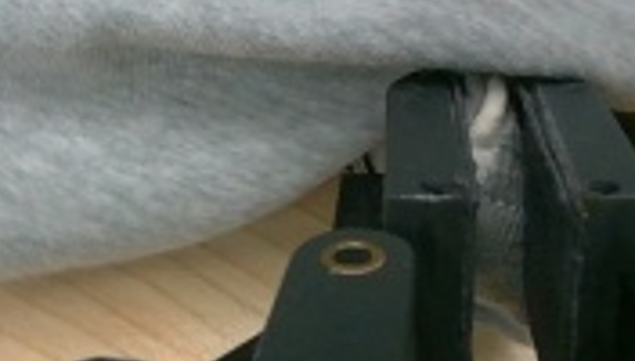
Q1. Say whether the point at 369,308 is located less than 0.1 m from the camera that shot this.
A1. Yes.

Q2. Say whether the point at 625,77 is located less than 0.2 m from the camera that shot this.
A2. Yes.

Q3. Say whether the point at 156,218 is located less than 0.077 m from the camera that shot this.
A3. No.

